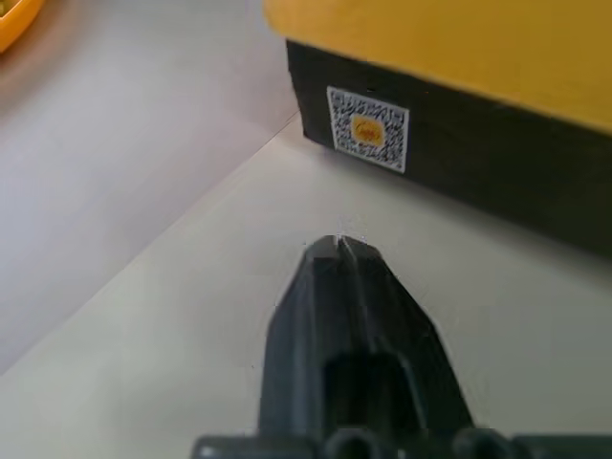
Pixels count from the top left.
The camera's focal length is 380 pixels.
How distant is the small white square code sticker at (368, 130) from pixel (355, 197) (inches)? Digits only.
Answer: 0.9
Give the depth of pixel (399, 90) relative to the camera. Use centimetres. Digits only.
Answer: 9.5
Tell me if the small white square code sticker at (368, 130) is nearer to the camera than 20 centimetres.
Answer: yep
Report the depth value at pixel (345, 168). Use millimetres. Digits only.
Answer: 131
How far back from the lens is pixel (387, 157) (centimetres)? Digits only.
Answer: 11.5
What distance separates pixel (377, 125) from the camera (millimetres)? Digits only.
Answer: 108
